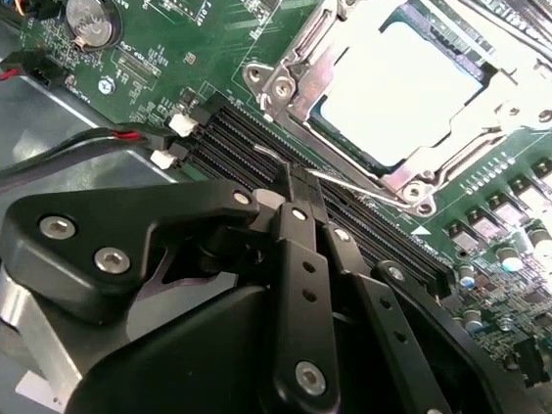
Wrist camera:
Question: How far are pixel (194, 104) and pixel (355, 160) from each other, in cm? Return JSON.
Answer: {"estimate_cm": 7.3}

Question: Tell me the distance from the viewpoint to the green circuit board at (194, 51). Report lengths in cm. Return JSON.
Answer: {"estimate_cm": 15.6}

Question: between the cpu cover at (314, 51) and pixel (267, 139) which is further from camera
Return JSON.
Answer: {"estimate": "pixel (267, 139)"}

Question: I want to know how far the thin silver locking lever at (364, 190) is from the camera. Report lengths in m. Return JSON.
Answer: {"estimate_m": 0.173}

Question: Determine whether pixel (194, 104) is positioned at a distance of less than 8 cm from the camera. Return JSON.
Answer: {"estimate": false}

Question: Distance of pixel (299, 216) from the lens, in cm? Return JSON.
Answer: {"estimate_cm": 12.3}

